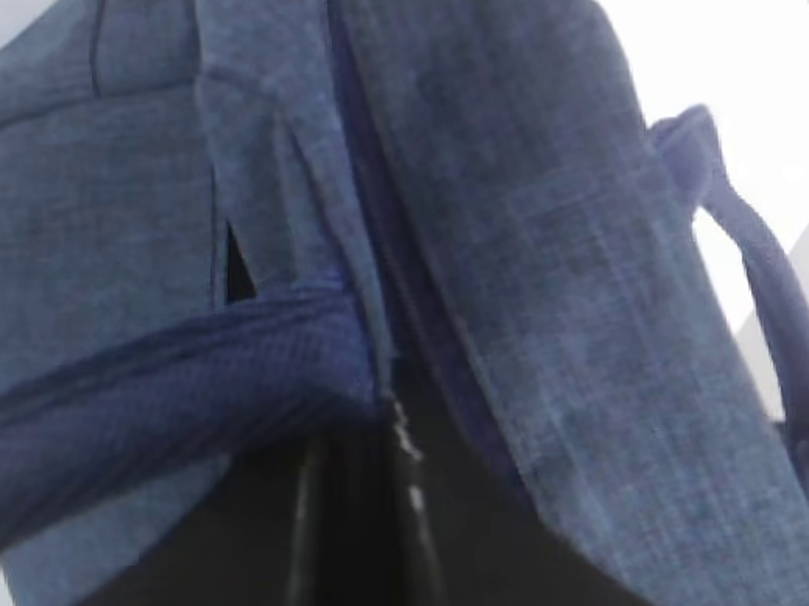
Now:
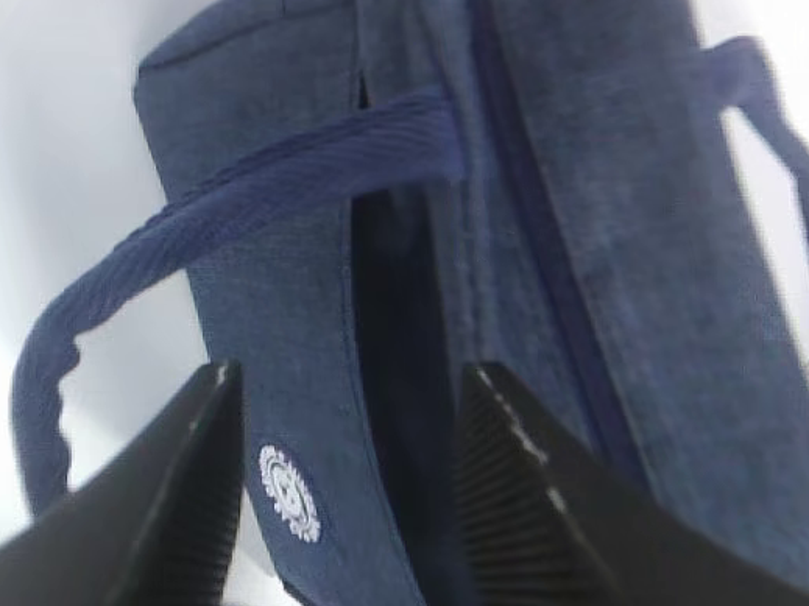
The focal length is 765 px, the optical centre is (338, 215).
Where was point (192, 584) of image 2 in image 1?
on the gripper
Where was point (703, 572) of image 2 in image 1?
on the gripper
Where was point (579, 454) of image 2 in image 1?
on the gripper
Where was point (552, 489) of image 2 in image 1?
on the gripper
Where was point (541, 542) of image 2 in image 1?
on the gripper
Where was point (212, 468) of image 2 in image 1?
on the gripper
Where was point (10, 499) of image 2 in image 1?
out of view
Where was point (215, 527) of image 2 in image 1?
on the gripper
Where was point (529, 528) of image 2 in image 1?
on the gripper
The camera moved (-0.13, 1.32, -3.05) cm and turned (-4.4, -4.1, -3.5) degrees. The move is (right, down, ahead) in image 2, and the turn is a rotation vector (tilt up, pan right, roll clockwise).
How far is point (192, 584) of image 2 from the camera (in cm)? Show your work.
In image 1: it moves with the camera, so can't triangulate
Depth by eye ≈ 8.6 cm
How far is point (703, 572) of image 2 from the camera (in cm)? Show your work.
In image 1: it moves with the camera, so can't triangulate
Depth by eye ≈ 6.7 cm
